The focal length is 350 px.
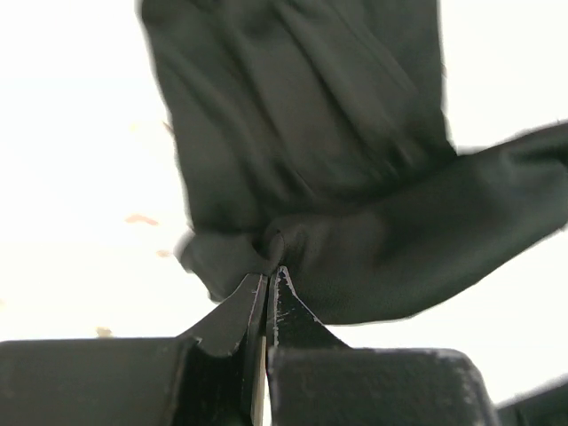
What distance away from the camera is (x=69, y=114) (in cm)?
21.9

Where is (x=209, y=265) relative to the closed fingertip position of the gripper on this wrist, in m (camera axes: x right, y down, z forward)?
(-0.045, 0.009, 0.081)

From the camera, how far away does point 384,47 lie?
275mm

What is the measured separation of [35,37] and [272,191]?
176 millimetres

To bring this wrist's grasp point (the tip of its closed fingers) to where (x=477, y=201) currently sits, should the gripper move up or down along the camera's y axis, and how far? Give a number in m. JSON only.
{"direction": "up", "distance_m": 0.033}

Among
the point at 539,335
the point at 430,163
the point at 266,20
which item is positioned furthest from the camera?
the point at 539,335

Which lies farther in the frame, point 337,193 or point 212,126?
point 337,193

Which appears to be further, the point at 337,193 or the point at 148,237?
the point at 337,193

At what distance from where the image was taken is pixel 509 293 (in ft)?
1.140

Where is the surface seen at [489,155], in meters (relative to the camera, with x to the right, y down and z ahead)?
(0.128, -0.039, 0.220)

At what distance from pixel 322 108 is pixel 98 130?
15.7cm

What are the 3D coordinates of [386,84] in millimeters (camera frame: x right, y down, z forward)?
(77, -105, 275)

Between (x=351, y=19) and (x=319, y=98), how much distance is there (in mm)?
66

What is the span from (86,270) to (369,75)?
0.817 ft

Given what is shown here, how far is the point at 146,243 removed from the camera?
239 mm

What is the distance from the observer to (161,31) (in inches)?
9.03

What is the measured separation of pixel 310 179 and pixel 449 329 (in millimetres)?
203

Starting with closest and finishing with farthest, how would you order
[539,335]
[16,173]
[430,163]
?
[16,173] < [430,163] < [539,335]

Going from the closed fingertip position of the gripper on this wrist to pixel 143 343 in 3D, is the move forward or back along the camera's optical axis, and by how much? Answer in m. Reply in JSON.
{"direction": "back", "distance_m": 0.115}

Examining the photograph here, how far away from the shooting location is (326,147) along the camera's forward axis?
0.265 m

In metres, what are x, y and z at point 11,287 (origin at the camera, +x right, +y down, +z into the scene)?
(-0.175, 0.045, 0.216)

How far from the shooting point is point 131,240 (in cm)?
23.6

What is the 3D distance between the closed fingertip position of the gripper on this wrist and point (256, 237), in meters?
0.095

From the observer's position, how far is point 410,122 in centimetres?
28.5

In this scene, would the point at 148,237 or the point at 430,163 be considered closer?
the point at 148,237

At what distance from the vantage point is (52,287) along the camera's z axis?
0.223 meters

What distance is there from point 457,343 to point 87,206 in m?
0.339
